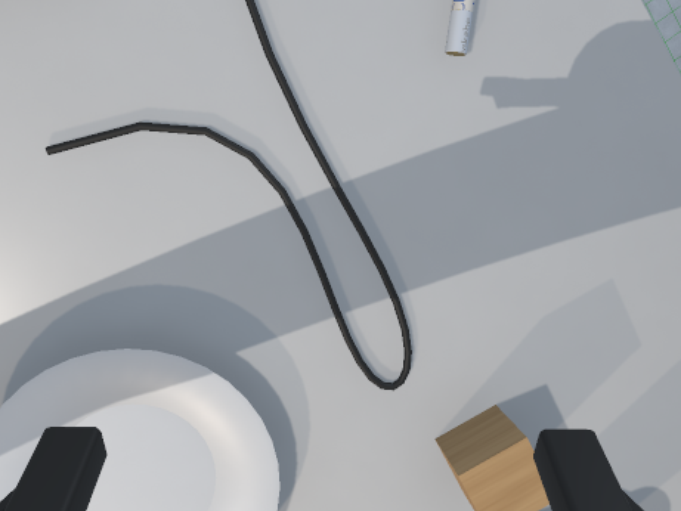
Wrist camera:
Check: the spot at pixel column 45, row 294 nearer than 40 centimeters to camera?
Yes.
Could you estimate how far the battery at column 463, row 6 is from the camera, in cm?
~28.4 centimeters.
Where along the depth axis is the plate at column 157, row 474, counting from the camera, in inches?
~12.2 inches.
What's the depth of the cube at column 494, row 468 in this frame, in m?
~0.297 meters.
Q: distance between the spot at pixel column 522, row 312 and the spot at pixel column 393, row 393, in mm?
~81 millimeters.
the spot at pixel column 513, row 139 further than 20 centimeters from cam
Yes.
